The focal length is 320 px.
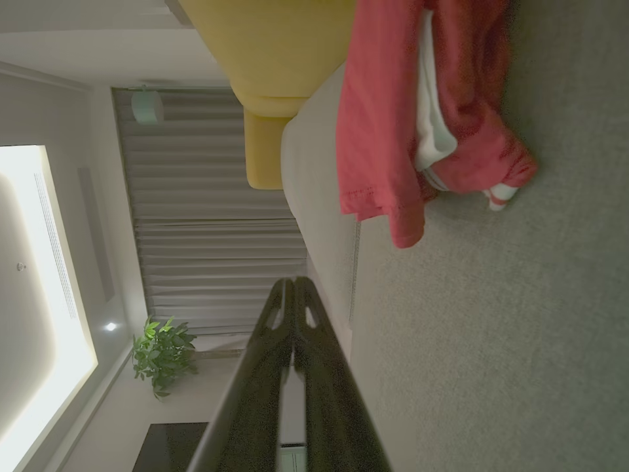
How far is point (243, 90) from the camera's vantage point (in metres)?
1.415

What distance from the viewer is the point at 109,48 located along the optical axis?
1.836m

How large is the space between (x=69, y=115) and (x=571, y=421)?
12.451 ft

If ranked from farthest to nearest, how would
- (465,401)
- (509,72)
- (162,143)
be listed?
1. (162,143)
2. (465,401)
3. (509,72)

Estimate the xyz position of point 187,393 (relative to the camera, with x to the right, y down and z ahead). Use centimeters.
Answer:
(-128.3, 158.9, 306.2)

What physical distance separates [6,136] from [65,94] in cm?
87.2

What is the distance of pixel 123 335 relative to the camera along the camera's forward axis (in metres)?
3.658

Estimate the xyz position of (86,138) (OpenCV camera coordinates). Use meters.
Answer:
(-2.280, -0.982, 3.120)

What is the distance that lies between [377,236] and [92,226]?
3.675 meters

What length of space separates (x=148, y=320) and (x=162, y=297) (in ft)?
1.130

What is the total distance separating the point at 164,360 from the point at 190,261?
1.205 m

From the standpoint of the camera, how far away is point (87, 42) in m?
1.717

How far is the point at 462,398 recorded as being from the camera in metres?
0.184

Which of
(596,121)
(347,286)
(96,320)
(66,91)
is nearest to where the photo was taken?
(596,121)

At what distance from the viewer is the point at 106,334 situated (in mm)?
3302

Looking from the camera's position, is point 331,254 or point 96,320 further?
point 96,320

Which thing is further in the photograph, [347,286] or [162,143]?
[162,143]

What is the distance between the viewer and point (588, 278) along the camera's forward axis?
12.1 cm

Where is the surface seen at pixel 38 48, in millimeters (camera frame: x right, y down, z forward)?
(-1591, -1094, 1775)

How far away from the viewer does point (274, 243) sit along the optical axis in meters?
3.972

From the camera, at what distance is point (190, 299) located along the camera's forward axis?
4.013m

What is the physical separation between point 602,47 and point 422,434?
0.233 m

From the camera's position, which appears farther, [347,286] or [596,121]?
[347,286]
